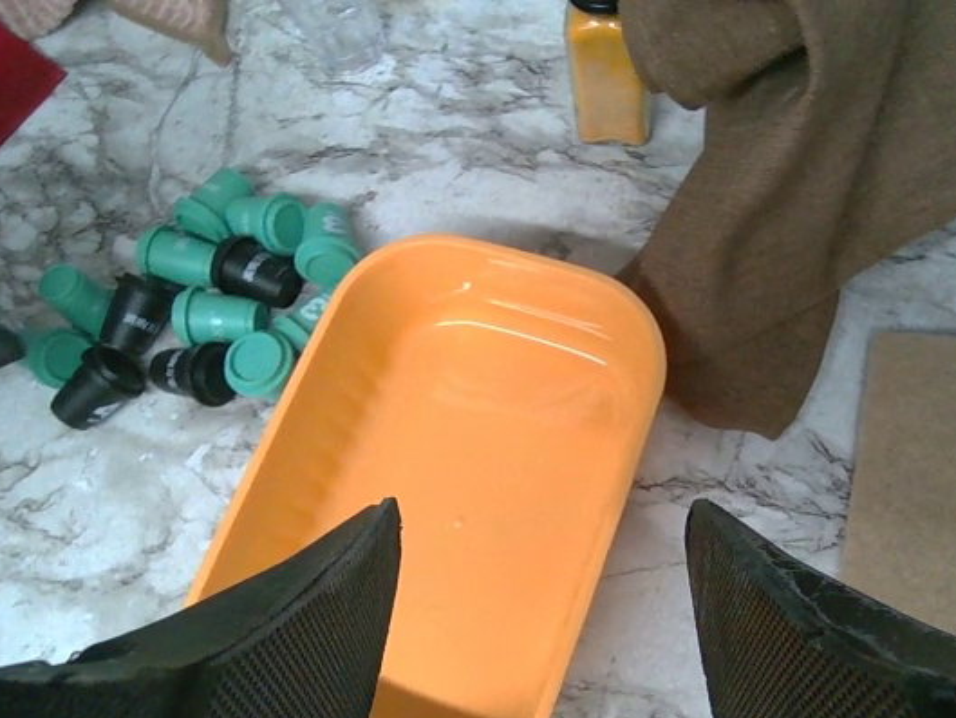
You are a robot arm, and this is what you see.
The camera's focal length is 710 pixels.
Is the brown cloth at [868, 118] positioned on the left of my jaws? Answer in JSON.
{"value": false}
Judging by the picture, is the gripper right of the small amber bottle at [611, 98] or left of it? Answer in JSON.
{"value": "left"}
Does pushing the gripper 20 centimetres ahead make its fingertips overshoot the small amber bottle at [611, 98]? Answer in JSON.
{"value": false}
If the gripper moves 30 centimetres straight forward, do its fingertips overshoot the position level with the brown cloth at [868, 118]? Answer in JSON.
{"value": true}
